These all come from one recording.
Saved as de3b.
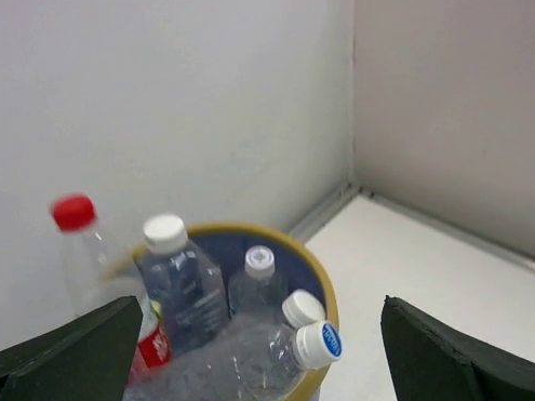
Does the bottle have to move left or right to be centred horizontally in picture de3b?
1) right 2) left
1)
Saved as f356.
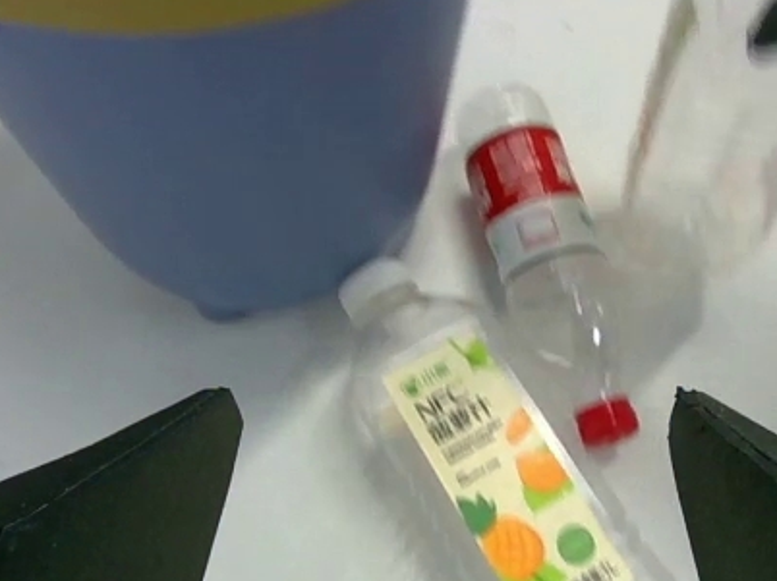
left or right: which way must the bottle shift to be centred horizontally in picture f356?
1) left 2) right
1)
